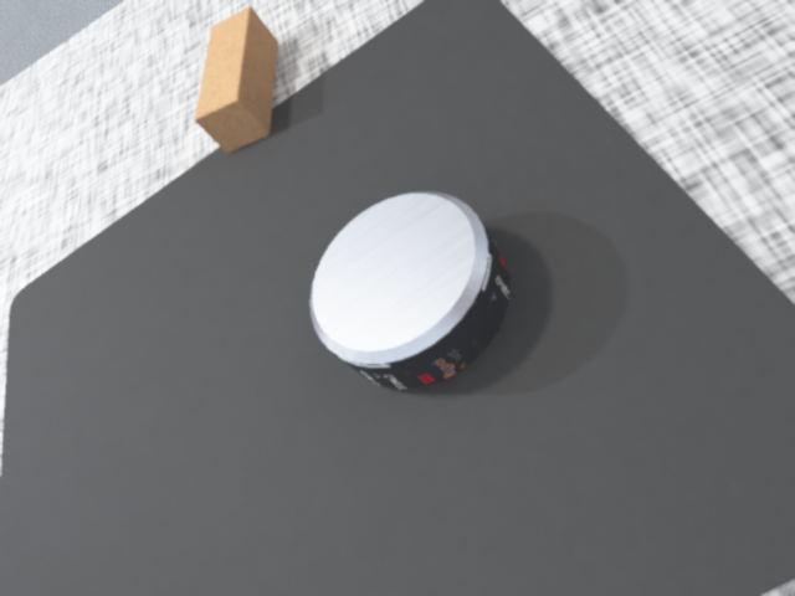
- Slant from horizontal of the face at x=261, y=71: 90°
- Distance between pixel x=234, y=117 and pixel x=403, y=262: 20.1 cm
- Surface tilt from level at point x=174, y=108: 0°
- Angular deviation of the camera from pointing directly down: 41°
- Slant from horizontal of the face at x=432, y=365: 90°
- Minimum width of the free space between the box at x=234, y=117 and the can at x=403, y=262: 14.9 cm
